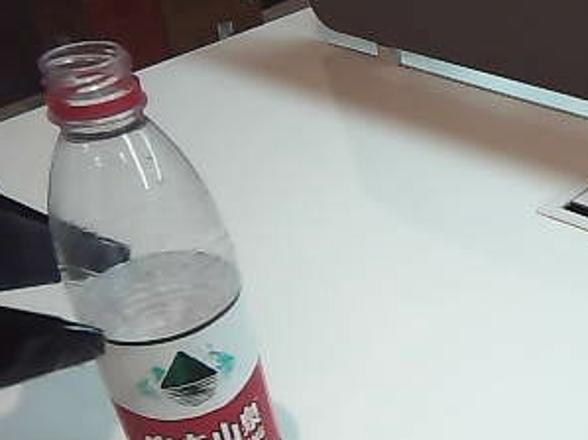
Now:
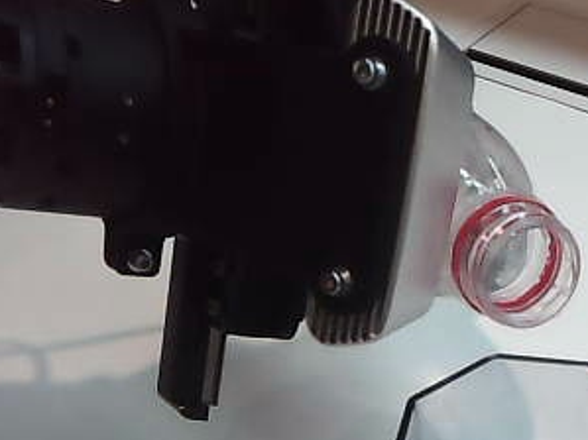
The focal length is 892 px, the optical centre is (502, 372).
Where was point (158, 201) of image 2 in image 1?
moved
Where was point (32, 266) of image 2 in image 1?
hidden
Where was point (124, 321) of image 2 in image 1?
out of view
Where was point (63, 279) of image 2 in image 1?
hidden
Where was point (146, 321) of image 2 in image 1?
out of view
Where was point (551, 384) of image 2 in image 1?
out of view
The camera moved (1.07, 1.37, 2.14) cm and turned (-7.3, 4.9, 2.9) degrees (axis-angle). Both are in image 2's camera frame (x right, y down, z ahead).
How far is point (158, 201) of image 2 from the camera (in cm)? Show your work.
In image 1: it moved, so can't triangulate
Depth ≈ 22.9 cm
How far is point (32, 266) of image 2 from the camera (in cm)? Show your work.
In image 1: hidden, so can't triangulate
Depth ≈ 47.3 cm
